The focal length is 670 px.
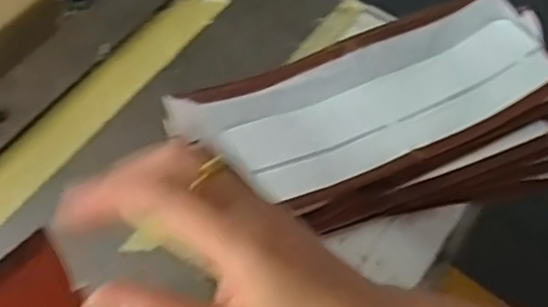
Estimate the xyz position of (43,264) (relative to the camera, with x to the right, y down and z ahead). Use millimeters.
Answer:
(-104, 50, 331)

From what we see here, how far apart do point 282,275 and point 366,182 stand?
0.161m

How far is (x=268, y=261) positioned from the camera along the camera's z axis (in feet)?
0.835

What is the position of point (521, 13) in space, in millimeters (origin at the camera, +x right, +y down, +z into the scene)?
(166, -94, 428)

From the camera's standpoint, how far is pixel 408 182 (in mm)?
408

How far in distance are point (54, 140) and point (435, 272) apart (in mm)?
267

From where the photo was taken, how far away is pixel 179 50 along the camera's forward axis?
0.495 metres

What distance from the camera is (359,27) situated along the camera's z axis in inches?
19.61

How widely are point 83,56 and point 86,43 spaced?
10 millimetres

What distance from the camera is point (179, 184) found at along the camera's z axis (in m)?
0.263

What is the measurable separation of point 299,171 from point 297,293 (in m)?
0.154

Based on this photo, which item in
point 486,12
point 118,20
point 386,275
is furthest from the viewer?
point 118,20

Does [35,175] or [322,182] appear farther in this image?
[35,175]

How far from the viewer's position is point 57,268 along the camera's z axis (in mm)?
343

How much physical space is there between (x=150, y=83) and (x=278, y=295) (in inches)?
10.63

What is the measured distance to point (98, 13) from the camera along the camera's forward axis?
0.507m

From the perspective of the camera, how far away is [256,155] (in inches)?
16.06

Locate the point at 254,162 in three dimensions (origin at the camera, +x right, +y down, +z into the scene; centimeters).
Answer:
(-1.1, 0.5, 40.5)

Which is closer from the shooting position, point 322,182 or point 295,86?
point 322,182

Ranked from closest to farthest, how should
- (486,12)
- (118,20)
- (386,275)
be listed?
(386,275) → (486,12) → (118,20)

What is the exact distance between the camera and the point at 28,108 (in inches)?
18.71

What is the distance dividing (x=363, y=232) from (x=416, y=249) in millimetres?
34

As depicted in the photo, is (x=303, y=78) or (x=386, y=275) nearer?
(x=386, y=275)
